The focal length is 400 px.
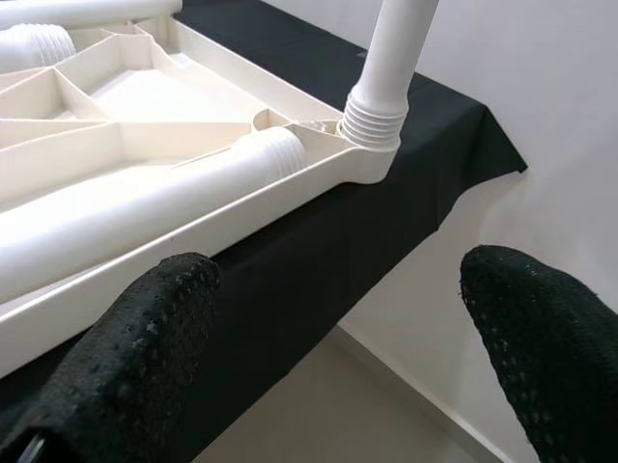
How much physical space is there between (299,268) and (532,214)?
1.466 ft

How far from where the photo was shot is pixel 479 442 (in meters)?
0.845

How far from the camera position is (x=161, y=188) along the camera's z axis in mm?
216

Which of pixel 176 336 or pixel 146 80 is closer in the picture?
pixel 176 336

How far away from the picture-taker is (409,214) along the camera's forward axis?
41.6 cm

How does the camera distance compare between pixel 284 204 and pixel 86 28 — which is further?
pixel 86 28

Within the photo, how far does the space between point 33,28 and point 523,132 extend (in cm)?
56.0

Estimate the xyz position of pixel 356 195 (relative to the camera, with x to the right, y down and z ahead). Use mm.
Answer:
(35, -31, 326)

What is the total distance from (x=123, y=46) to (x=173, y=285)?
1.335ft

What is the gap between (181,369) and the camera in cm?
7.7

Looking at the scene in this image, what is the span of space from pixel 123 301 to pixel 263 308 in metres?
0.187

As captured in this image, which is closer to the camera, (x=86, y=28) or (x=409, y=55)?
(x=409, y=55)

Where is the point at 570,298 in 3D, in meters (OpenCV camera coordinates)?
(0.047, 0.012, 0.073)

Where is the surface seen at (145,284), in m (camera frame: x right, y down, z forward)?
(-0.033, 0.010, 0.078)

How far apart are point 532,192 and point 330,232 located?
1.323 feet

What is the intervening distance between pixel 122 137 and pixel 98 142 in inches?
0.65

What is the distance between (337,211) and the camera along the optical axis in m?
0.306

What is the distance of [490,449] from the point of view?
840 millimetres

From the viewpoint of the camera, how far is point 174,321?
0.074 metres

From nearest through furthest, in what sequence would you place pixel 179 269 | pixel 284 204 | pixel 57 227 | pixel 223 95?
1. pixel 179 269
2. pixel 57 227
3. pixel 284 204
4. pixel 223 95

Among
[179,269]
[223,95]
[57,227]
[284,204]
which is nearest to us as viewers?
[179,269]

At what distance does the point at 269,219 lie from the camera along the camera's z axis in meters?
0.263

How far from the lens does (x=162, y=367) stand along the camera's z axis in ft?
0.226
